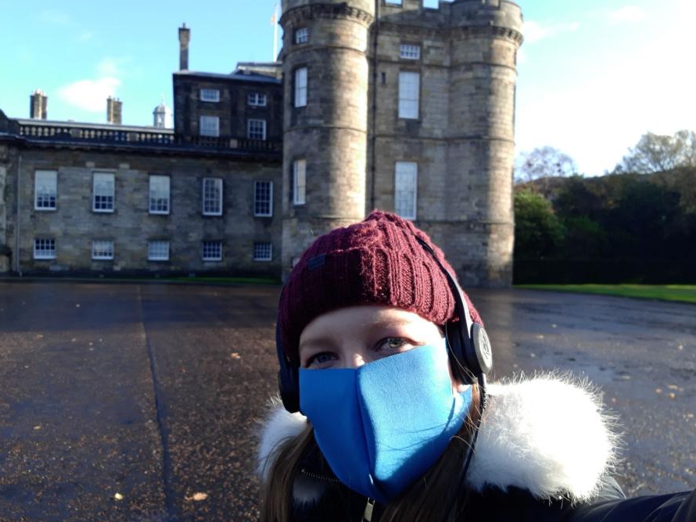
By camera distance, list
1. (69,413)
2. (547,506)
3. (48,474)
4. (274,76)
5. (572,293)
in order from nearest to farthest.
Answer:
(547,506)
(48,474)
(69,413)
(572,293)
(274,76)

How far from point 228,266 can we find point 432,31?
1722 cm

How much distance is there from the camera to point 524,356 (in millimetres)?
8967

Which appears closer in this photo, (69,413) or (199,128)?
(69,413)

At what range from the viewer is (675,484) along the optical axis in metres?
4.05

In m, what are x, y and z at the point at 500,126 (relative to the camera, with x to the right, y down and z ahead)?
(7.67, -6.77, 28.33)

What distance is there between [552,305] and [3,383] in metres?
16.7

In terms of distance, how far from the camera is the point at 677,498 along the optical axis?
104cm

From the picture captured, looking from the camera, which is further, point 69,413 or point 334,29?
point 334,29

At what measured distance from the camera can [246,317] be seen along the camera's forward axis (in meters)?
13.7

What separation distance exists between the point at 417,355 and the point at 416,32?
99.6ft

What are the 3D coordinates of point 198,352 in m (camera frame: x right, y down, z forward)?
(-2.34, 1.44, 8.85)

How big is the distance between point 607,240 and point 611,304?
67.0 ft

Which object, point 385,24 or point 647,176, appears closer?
point 385,24

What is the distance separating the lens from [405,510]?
4.75 feet

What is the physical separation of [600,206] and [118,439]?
41764 millimetres

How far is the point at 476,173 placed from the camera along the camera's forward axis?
28493 millimetres

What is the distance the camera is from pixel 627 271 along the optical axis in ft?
120

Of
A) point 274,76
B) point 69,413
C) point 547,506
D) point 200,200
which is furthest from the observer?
point 274,76

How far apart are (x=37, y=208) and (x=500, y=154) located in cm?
2507

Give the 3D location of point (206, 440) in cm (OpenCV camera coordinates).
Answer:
(-122, 154, 487)

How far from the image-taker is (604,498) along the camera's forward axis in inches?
54.0

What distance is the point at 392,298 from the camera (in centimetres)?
159
